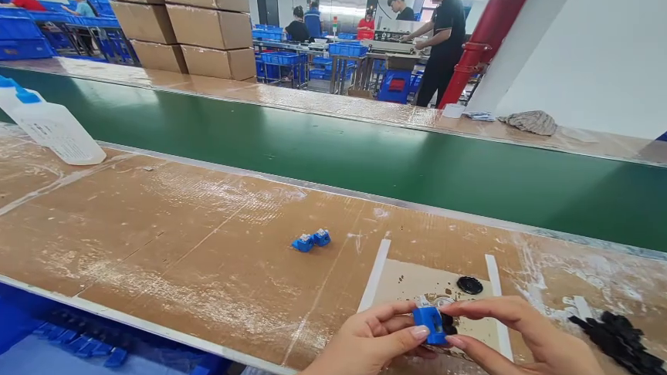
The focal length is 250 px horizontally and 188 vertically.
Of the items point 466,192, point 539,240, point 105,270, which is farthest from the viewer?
point 466,192

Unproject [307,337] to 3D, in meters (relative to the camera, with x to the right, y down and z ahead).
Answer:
(-0.032, 0.238, 0.260)

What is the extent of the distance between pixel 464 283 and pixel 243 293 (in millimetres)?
324

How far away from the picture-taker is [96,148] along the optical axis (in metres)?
0.58

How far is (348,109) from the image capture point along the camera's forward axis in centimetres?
117.3

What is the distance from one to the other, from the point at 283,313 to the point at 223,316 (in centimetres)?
7.5

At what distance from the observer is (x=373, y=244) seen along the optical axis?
0.41 metres

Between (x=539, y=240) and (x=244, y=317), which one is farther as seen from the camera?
(x=539, y=240)

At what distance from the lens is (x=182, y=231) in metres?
0.41

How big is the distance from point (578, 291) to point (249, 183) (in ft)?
2.13

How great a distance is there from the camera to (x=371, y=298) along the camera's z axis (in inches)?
12.34

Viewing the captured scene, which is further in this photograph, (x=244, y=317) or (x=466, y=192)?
(x=466, y=192)

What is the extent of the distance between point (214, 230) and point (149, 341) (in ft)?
1.01

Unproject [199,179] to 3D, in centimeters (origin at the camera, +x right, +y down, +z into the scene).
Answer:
(-29.9, -2.1, 56.4)

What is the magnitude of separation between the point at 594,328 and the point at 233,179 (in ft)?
2.29

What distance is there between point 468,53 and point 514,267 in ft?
6.13

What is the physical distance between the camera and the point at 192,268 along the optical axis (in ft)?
1.12

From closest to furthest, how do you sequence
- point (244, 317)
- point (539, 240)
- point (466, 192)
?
1. point (244, 317)
2. point (539, 240)
3. point (466, 192)

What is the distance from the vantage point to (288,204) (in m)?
0.49

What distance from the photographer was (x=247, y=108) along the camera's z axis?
212.8cm

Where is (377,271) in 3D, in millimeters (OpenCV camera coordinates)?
(68, 171, 357)

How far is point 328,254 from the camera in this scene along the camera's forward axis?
15.14 inches
